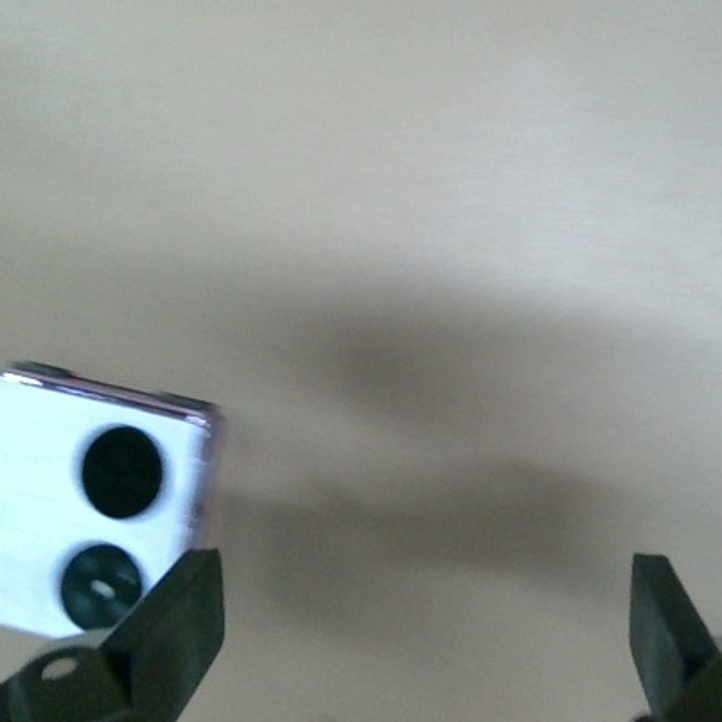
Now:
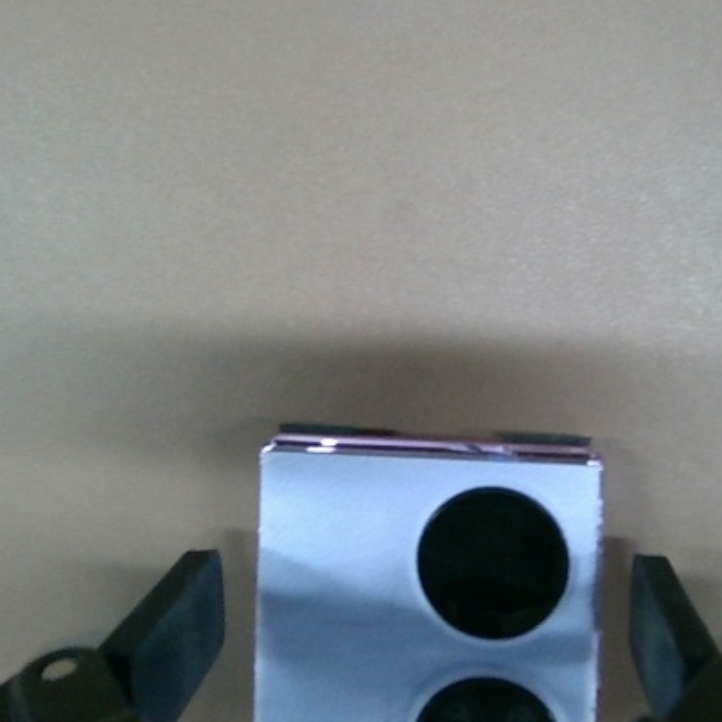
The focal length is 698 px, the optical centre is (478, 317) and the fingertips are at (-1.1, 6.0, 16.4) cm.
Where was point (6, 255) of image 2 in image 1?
out of view
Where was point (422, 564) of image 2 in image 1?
[79, 466]
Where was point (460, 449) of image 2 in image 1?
[122, 398]
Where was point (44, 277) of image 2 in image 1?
out of view
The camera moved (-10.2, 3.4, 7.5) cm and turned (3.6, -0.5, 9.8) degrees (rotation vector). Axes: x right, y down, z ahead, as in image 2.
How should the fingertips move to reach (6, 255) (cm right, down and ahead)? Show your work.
Same point in image 1: out of view, so can't triangulate
Estimated depth ≈ 17.3 cm
Right of the camera ≈ -11.9 cm
Down from the camera ≈ -1.5 cm
From the fingertips = (right, down, depth) − fingertips = (-11.9, -1.5, 17.3) − (-1.1, 6.0, 16.4) = (-10.8, -7.5, 0.9) cm
Would closing now pinch that exact spot? no
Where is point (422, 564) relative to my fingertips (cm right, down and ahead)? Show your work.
Same point in image 1: (79, 466)
Lens distortion: small
With the camera's turn undone = (79, 466) rotated by (-3.6, 0.5, -9.8) degrees = (115, 578)
Parallax in x = 115 − 422 = -307 px
Pixels from centre = 115 − 478 = -363 px
Depth = (focal length × move right − pixels from centre × move ahead) ÷ parallax = (698 × (-10.2) − (-363) × 7.5) ÷ (-307) = (-7119.6 − (-2722.5)) ÷ (-307) = -4397.1 ÷ (-307) = 14.3 cm
Right of the camera = (x − centre x) × depth ÷ focal length = (422 − 478) × 14.3 ÷ 698 = -1.1 cm
Down from the camera = (y − centre y) × depth ÷ focal length = (564 − 317) × 14.3 ÷ 698 = 5.1 cm
From the fingertips = (right, down, depth) − fingertips = (-1.1, 5.1, 14.3) − (-1.1, 6.0, 16.4) = (0.0, -0.9, -2.1) cm
Would closing now pinch that exact spot? maybe
